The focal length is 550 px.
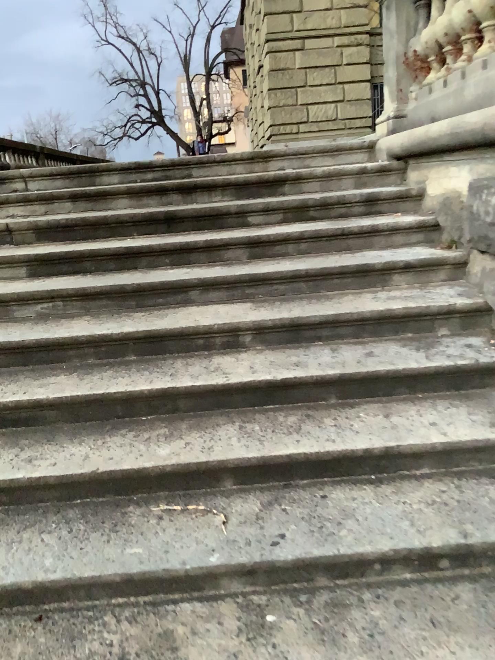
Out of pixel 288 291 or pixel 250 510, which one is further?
pixel 288 291

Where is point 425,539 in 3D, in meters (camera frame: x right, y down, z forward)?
(0.51, 0.61, 1.54)

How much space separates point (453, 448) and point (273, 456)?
61cm

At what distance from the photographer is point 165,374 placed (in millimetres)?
2145

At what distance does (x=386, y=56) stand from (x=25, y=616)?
3.86 meters

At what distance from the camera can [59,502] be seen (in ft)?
5.93

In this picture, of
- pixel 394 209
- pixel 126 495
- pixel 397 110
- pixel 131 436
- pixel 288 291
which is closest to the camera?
pixel 126 495

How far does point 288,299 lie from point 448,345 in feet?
2.32

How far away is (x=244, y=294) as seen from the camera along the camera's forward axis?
101 inches

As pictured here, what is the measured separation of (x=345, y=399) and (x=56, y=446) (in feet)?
3.52

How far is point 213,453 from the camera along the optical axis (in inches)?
71.7

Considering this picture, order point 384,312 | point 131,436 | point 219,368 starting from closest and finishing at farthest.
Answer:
point 131,436 < point 219,368 < point 384,312

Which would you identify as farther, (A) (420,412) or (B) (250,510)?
(A) (420,412)

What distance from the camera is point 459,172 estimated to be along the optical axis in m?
2.50

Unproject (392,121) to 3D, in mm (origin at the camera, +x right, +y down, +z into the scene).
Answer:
(1022, -1416, 3830)

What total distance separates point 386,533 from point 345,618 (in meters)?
0.26

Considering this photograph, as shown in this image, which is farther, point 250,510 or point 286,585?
point 250,510

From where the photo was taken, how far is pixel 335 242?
288 cm

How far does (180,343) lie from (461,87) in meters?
1.93

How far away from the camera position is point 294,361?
217 cm

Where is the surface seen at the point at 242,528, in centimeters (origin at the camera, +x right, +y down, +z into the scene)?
(-1, 62, 164)

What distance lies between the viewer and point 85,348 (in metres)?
2.41

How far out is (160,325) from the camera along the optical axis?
2406 millimetres
